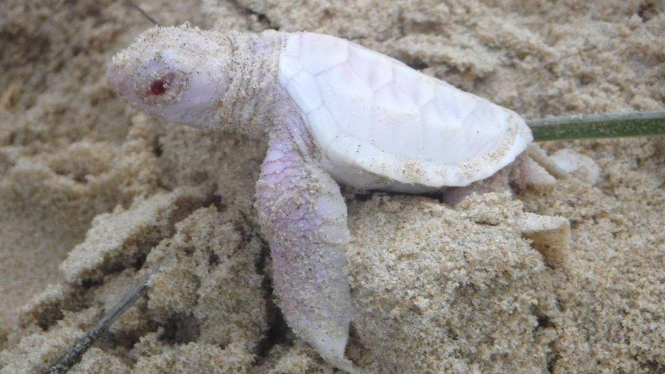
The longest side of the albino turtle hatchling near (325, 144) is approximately 79 mm.
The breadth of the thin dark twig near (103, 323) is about 2 mm.
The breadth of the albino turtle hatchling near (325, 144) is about 47 mm.
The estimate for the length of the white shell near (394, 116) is 43 mm.
